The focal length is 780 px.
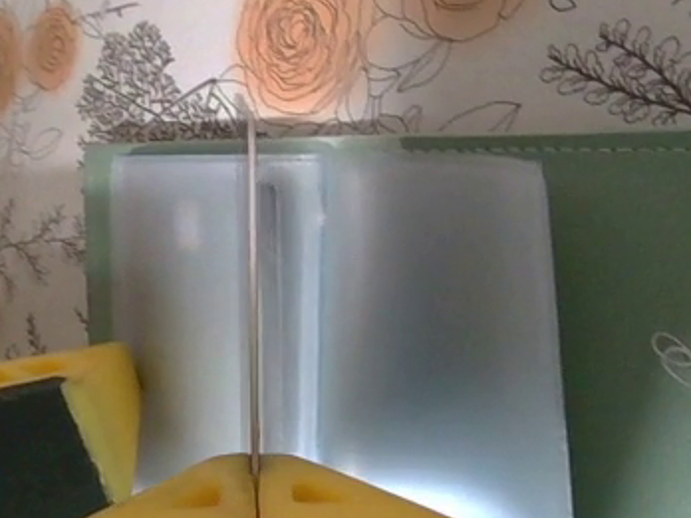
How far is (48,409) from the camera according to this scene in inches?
5.98

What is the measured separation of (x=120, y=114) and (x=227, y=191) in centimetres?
6.2

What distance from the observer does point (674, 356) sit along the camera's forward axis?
4.92 inches

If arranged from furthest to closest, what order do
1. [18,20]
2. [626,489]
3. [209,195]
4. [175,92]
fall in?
1. [18,20]
2. [175,92]
3. [209,195]
4. [626,489]

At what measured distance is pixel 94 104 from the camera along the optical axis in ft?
0.72

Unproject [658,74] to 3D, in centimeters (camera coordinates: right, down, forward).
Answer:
(4.8, -2.9, 12.5)

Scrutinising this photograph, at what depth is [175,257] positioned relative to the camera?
18.0cm

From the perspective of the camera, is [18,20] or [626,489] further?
[18,20]

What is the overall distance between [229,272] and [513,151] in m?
0.07

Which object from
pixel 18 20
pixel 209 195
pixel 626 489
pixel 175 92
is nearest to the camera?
pixel 626 489

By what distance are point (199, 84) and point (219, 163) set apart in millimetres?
32

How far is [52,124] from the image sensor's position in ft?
0.77

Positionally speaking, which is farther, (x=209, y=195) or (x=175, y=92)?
(x=175, y=92)

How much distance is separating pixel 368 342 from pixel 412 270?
0.61 inches

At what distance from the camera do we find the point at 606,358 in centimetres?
13.1

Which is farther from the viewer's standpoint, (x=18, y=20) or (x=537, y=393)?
(x=18, y=20)

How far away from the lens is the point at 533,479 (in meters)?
0.13

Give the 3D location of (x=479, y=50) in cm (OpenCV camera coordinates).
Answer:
(2.4, -3.8, 14.3)

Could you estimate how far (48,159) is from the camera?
0.775 feet

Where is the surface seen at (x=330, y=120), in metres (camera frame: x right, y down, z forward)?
(-0.003, -0.030, 0.165)

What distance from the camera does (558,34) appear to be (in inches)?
5.27

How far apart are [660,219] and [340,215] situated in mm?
54

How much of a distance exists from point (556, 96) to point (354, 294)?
4.9 cm
